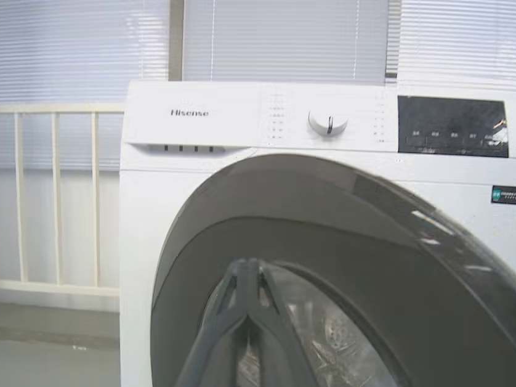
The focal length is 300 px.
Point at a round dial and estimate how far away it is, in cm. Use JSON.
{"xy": [328, 122], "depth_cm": 38.8}
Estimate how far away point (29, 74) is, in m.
1.078
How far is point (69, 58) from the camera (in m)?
1.060
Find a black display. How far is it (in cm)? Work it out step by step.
Pixel: (452, 126)
Edges: (398, 123), (507, 129)
Span in the image = √((507 − 398)² + (129 − 123)²) = 109 px
Real span ≈ 14.2 cm
Distance from the camera = focal length × real span / span in the image = 300 × 14.2 / 109 = 39.1 cm
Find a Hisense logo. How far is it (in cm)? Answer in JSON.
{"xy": [190, 113], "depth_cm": 41.0}
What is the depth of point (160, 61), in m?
1.033
